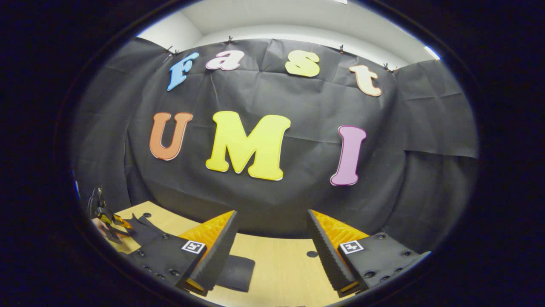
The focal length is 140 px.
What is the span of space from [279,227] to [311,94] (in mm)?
954

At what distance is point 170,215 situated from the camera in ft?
2.213

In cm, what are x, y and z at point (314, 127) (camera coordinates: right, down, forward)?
(23.0, -18.5, 72.4)

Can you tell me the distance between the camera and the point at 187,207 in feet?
2.377

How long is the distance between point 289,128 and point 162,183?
38.09 inches

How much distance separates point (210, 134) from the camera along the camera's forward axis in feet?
2.445

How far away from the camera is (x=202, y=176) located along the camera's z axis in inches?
28.74

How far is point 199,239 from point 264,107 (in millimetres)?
774

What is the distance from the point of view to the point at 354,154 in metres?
0.699

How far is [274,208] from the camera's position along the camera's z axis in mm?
728

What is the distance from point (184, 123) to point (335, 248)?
3.276ft

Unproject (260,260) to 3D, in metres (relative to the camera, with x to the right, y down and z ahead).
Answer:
(-0.069, 0.619, 0.524)

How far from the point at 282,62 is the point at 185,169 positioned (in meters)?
1.055

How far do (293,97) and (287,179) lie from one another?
0.538 m

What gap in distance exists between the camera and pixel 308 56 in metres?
0.761

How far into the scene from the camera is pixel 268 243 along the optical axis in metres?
0.692

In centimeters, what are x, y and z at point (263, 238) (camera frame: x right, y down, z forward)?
(-6.5, 59.8, 74.4)

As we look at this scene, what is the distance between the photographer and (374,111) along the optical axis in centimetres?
70.3
